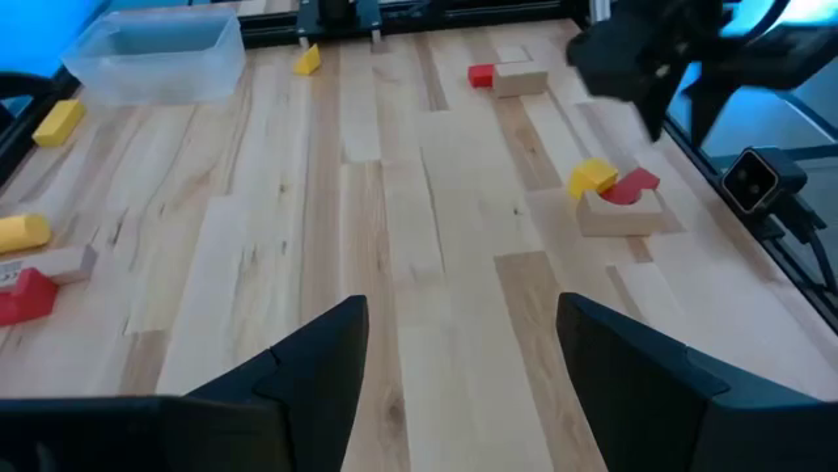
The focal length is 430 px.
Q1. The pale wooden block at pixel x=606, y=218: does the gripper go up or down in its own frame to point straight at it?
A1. down

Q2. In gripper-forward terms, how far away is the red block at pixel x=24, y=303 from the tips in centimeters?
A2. 19.5

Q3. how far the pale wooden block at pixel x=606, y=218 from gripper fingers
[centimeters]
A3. 29.5

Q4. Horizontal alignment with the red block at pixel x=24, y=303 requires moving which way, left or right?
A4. left

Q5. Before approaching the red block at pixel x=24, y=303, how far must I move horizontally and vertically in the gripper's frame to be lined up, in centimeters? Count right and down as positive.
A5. [-32.4, 10.4]

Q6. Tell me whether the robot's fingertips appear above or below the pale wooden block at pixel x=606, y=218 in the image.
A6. below

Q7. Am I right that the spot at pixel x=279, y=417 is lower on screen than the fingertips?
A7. yes

